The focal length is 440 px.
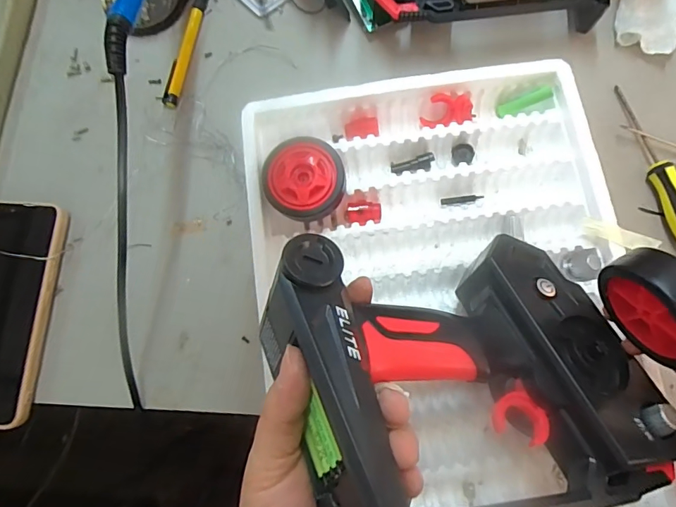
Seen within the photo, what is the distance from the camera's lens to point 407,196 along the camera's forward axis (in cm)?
34.1

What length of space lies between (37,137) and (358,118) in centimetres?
26.8

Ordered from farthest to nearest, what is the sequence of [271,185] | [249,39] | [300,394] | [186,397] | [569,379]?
1. [249,39]
2. [186,397]
3. [271,185]
4. [569,379]
5. [300,394]

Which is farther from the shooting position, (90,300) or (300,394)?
(90,300)

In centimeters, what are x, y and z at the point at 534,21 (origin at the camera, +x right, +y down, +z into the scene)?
(17.4, -20.5, 36.3)

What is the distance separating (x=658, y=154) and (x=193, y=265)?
0.38 meters

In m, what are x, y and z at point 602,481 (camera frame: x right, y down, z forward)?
(0.126, 0.107, 0.211)

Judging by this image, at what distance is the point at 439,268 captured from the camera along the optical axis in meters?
0.31

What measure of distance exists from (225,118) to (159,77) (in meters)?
0.07

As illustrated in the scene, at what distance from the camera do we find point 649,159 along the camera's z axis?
0.33m

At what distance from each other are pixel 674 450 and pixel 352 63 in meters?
0.34

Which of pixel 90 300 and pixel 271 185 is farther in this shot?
pixel 90 300

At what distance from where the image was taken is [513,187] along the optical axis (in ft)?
1.11

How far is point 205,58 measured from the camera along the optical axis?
1.245ft

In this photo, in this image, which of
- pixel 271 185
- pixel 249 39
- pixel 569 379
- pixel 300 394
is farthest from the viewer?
pixel 249 39

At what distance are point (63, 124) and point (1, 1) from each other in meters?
0.12

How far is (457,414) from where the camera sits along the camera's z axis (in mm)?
297

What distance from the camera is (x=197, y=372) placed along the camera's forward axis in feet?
1.14

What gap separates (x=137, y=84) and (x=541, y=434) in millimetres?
384

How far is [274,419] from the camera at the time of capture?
194 millimetres

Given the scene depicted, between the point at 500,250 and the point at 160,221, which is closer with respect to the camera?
the point at 500,250

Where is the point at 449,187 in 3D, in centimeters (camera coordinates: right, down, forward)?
(8.7, -5.2, 33.3)

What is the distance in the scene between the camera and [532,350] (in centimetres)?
23.7
